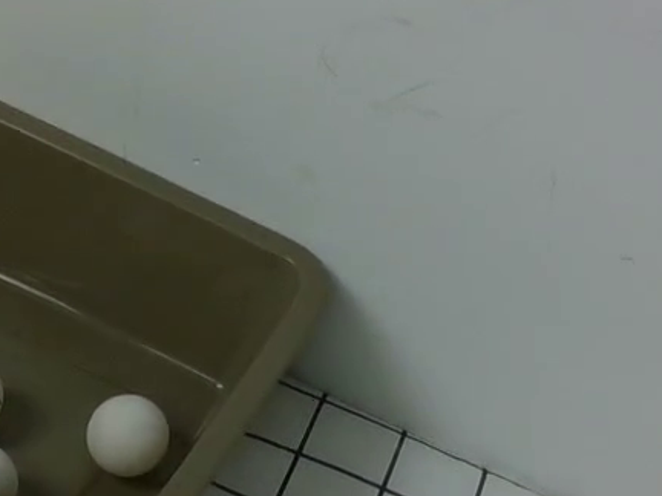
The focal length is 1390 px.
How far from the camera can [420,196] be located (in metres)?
0.660

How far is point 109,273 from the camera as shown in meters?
0.739

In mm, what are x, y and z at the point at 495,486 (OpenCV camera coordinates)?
(89, 128, 742)

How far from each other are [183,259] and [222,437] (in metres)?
0.138

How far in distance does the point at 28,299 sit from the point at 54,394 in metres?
0.067

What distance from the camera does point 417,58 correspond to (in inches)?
24.33

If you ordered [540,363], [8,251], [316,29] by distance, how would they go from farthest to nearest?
1. [8,251]
2. [540,363]
3. [316,29]

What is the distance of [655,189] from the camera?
60.9cm

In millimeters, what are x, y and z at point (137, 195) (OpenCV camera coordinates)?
(-98, -27, 707)

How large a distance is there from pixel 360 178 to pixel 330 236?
4.2 centimetres

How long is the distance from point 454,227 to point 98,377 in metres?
0.209

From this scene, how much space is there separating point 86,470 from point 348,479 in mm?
136

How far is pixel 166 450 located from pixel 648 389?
0.796 ft

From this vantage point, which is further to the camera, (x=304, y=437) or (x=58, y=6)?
(x=304, y=437)

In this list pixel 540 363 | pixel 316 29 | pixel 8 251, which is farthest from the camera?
pixel 8 251

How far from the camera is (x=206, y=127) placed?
687mm

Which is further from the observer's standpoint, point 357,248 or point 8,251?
point 8,251

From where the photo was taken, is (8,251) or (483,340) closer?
(483,340)

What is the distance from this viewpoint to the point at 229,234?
70.0 cm

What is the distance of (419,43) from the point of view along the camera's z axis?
61.3 centimetres

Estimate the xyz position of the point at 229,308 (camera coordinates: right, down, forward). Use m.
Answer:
(-0.053, 0.032, 0.723)

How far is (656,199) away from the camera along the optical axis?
612mm

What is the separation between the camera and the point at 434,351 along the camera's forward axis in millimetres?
715
